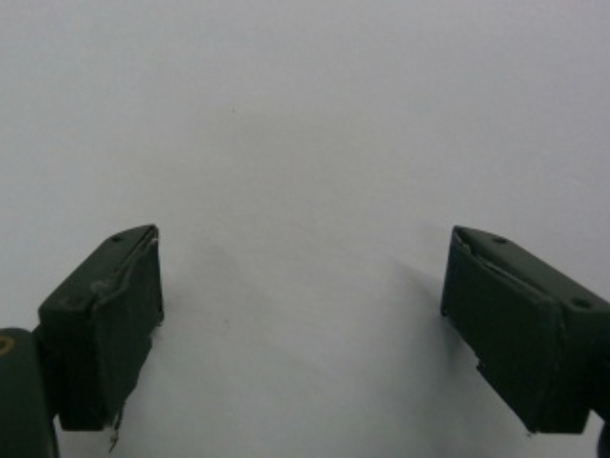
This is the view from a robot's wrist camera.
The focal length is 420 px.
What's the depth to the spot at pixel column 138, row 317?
Approximately 7.6 cm.

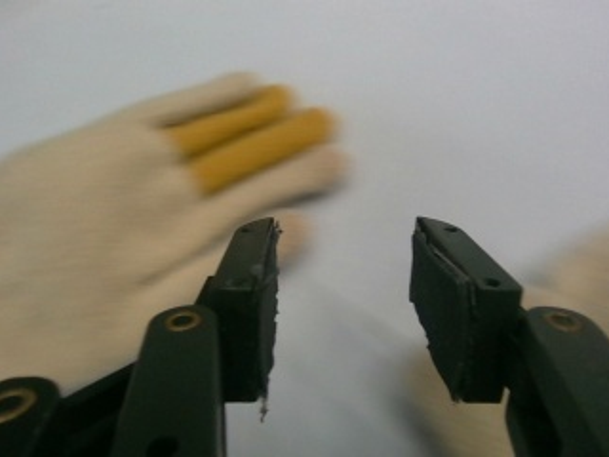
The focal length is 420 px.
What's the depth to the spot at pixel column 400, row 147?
Approximately 18.5 cm.

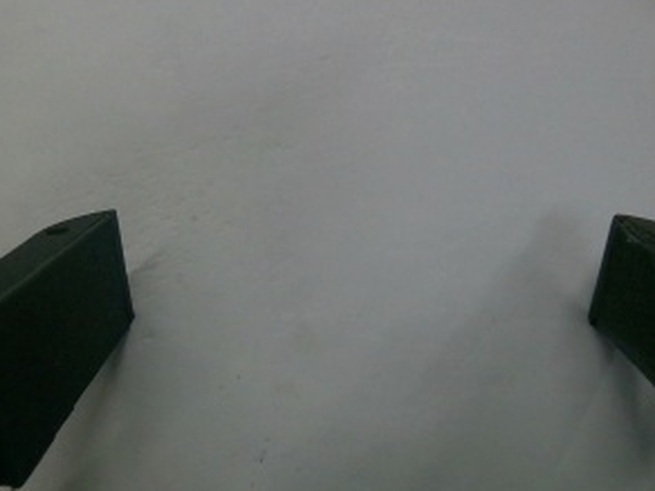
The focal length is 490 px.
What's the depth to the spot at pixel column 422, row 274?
Approximately 10.2 cm.

